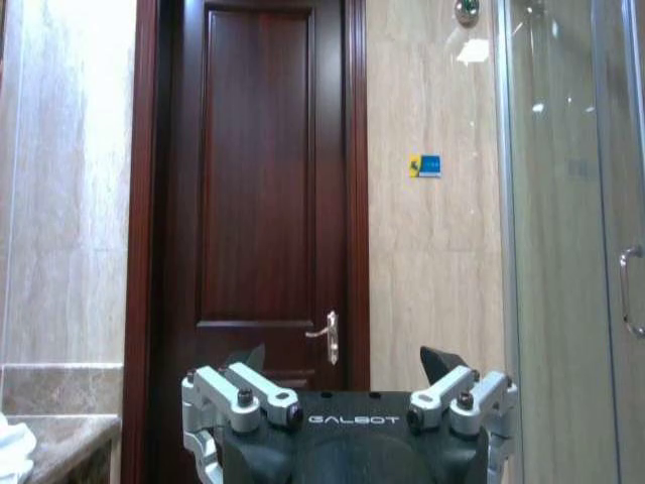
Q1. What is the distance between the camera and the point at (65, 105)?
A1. 99.5 cm, roughly.

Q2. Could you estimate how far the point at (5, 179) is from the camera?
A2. I'd estimate 95.7 cm.

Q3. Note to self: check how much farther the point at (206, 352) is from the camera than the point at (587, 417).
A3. It's 25.1 cm deeper.

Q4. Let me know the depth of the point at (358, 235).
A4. Roughly 104.6 cm.

